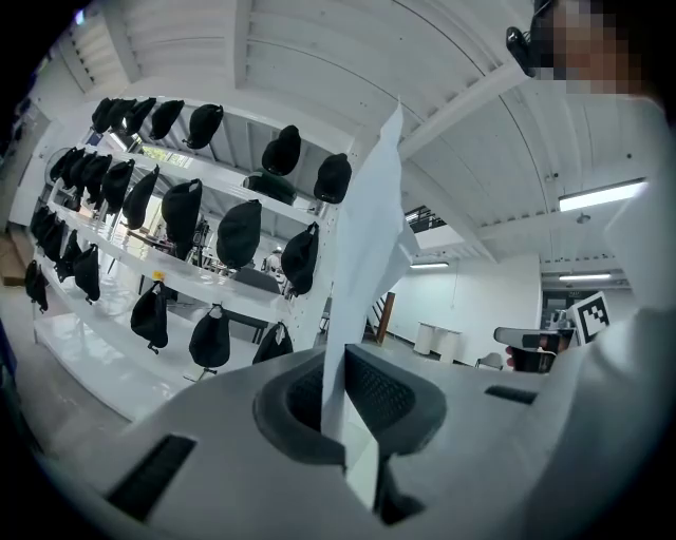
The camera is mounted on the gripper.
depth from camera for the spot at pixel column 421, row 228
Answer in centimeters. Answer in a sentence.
The distance between the lens and the spot at pixel column 421, row 228 is 370.0 centimeters.
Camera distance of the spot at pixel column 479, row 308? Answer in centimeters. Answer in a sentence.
Seen from the camera, the spot at pixel column 479, row 308 lies at a depth of 282.7 centimeters.
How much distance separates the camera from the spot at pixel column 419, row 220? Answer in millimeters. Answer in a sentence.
Looking through the camera, the spot at pixel column 419, row 220 is about 3774 millimeters away.
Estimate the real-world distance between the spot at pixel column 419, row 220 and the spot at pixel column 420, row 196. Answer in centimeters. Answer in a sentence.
The spot at pixel column 420, row 196 lies at a distance from the spot at pixel column 419, row 220 of about 225.7 centimeters.
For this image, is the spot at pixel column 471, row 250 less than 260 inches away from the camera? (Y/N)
Y
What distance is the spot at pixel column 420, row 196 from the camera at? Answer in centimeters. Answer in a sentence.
The z-distance from the camera to the spot at pixel column 420, row 196 is 178.7 centimeters.
